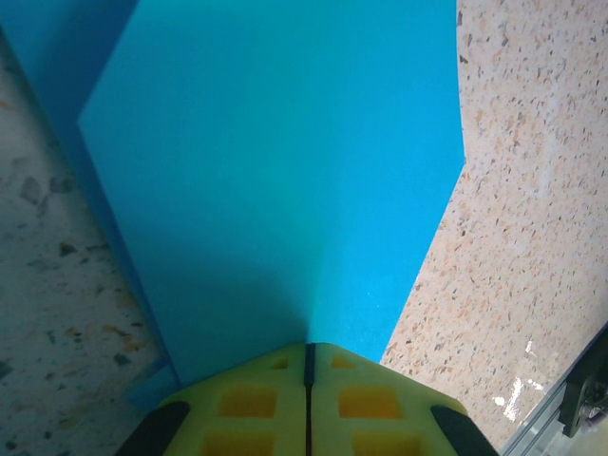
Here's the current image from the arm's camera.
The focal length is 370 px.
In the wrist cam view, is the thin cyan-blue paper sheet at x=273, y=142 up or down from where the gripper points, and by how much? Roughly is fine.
Up by 0.06 meters
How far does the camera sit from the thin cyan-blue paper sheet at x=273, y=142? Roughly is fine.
0.07 meters
